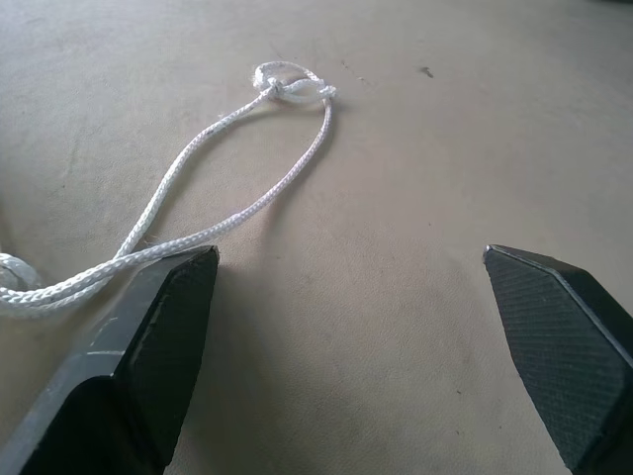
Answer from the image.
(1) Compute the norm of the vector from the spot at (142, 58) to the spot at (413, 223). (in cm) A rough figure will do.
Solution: 13
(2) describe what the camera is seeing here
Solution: A thin white braided cord with a knotted loop lies on a plain greyish-beige surface, with two dark gripper fingers at the bottom of the view.
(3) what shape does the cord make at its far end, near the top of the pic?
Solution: a small loop
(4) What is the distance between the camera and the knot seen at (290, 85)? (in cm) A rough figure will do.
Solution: 16
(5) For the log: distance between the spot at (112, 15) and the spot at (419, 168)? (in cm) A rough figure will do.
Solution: 15
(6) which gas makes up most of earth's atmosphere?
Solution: Nitrogen makes up most of Earth's atmosphere, at about 78%.
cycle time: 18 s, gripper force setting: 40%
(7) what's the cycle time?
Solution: The cycle time is 18 s.
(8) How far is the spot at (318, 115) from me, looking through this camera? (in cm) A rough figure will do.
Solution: 15
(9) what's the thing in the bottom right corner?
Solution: It's one of the gripper's dark fingers, with a ridged inner face.
